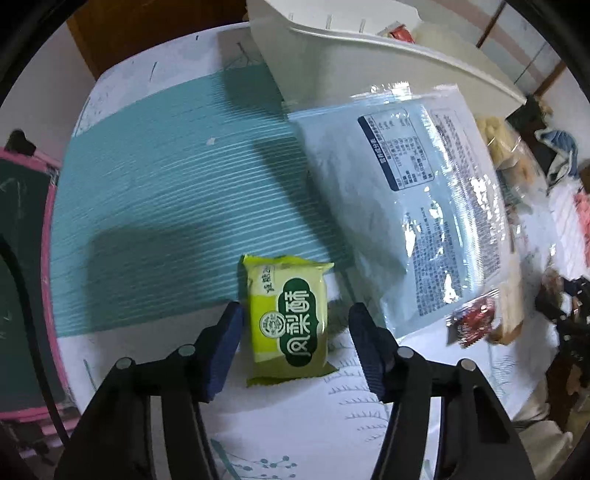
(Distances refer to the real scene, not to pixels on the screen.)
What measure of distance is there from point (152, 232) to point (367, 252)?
0.133 meters

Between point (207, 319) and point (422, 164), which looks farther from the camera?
point (207, 319)

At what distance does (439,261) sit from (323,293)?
61mm

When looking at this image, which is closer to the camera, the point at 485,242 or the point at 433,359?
the point at 485,242

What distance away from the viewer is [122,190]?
13.6 centimetres

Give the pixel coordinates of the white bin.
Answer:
(369, 48)

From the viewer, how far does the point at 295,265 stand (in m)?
0.119

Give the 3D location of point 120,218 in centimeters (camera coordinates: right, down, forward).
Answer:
(-12.8, -2.3, 13.1)

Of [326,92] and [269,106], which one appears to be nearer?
[326,92]

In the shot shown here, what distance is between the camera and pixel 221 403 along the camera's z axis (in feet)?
0.353

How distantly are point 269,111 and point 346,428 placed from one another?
238 millimetres

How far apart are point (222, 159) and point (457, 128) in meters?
0.157

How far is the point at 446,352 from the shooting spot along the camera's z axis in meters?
0.122

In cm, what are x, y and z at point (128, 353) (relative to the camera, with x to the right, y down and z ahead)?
(-10.9, 6.8, 10.9)

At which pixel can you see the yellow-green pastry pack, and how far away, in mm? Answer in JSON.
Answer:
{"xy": [290, 321], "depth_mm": 108}

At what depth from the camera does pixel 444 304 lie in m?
0.096

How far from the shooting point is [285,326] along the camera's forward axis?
4.25 inches

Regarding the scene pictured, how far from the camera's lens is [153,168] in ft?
0.467

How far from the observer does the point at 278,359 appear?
106 millimetres
